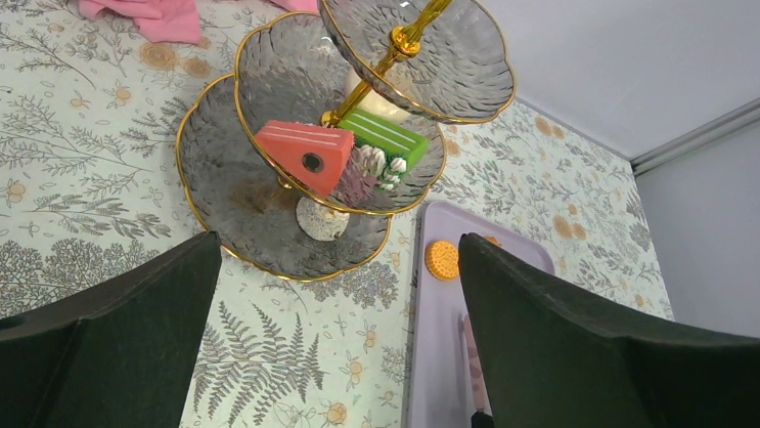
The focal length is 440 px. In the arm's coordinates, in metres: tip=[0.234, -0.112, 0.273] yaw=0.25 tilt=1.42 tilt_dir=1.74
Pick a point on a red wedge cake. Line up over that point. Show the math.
Red wedge cake: at (305, 154)
Spot straight below the gripper: (194, 357)
Offset right in the image ≈ 0.035 m
Offset up in the image ≈ 0.124 m
Image right, in the arm's axes = (cos(yaw), sin(yaw)) = (cos(0.25), sin(0.25)) = (0.969, 0.247)
Image up, in the arm's axes = (-sin(yaw), cos(yaw)) = (-0.247, 0.969)
Move = offset right × image right + offset up × image up = 0.035 × (0.969, 0.247) + 0.124 × (-0.247, 0.969) = (0.003, 0.129) m
New position = tip + move = (0.234, -0.112) + (0.003, 0.129) = (0.237, 0.017) m
Length of the move = √(0.003² + 0.129²) = 0.129 m
Lined up already (within 0.02 m)? 0.129 ≥ 0.02, so no
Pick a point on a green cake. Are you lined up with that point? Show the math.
Green cake: at (384, 136)
Spot straight below the gripper: (194, 357)
Offset right in the image ≈ 0.099 m
Offset up in the image ≈ 0.157 m
Image right, in the arm's axes = (cos(yaw), sin(yaw)) = (cos(0.25), sin(0.25)) = (0.969, 0.247)
Image up, in the arm's axes = (-sin(yaw), cos(yaw)) = (-0.247, 0.969)
Move = offset right × image right + offset up × image up = 0.099 × (0.969, 0.247) + 0.157 × (-0.247, 0.969) = (0.057, 0.177) m
New position = tip + move = (0.234, -0.112) + (0.057, 0.177) = (0.291, 0.065) m
Length of the move = √(0.057² + 0.177²) = 0.186 m
Lined up (within 0.02 m)? 0.186 ≥ 0.02, so no
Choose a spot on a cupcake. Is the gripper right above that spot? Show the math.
Cupcake: at (322, 220)
Spot straight below the gripper: (194, 357)
Offset right in the image ≈ 0.099 m
Offset up in the image ≈ 0.134 m
Image right, in the arm's axes = (cos(yaw), sin(yaw)) = (cos(0.25), sin(0.25)) = (0.969, 0.247)
Image up, in the arm's axes = (-sin(yaw), cos(yaw)) = (-0.247, 0.969)
Move = offset right × image right + offset up × image up = 0.099 × (0.969, 0.247) + 0.134 × (-0.247, 0.969) = (0.063, 0.154) m
New position = tip + move = (0.234, -0.112) + (0.063, 0.154) = (0.297, 0.042) m
Length of the move = √(0.063² + 0.154²) = 0.166 m
Lined up (within 0.02 m)? 0.166 ≥ 0.02, so no
